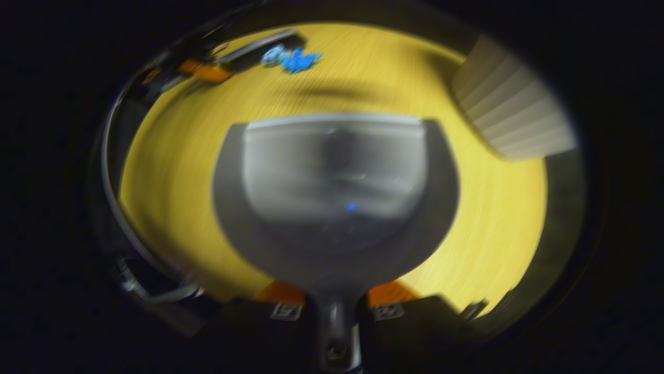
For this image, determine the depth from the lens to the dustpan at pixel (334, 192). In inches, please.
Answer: 5.8 inches
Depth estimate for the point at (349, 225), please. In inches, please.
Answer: 5.6 inches
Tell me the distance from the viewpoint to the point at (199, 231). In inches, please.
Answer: 6.3 inches
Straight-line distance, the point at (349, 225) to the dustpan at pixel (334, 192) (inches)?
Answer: 1.4 inches
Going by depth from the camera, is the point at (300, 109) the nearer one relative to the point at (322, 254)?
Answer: no
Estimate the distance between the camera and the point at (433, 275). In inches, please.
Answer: 5.4 inches
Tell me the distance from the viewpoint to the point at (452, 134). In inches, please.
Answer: 6.0 inches
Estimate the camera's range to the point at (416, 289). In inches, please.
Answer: 5.3 inches
